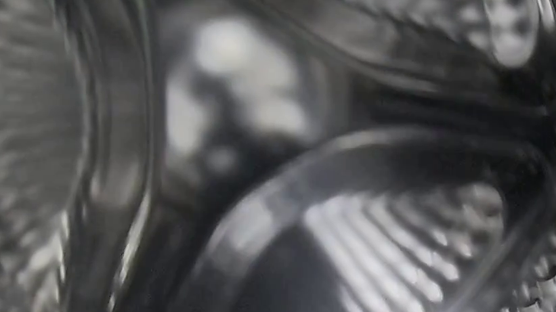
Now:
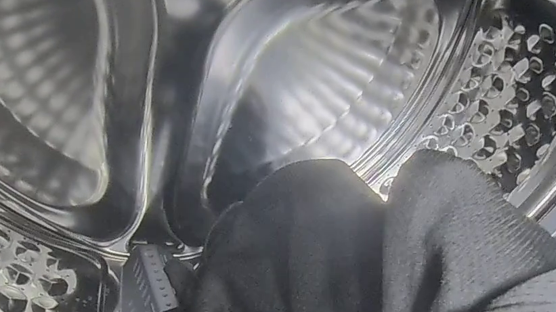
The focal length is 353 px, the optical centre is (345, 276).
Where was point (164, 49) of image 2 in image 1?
[160, 187]
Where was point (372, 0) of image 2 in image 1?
[434, 184]
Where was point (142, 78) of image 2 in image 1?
[127, 215]
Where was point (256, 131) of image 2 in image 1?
[261, 311]
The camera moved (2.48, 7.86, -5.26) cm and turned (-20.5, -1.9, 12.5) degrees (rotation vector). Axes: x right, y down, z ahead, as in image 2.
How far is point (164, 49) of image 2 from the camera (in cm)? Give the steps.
Match in image 1: (160, 187)
Lens distortion: too large to triangulate
Depth by eye ≈ 20.9 cm
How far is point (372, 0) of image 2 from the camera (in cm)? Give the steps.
Match in image 1: (434, 184)
Lens distortion: too large to triangulate
Depth by eye ≈ 25.0 cm
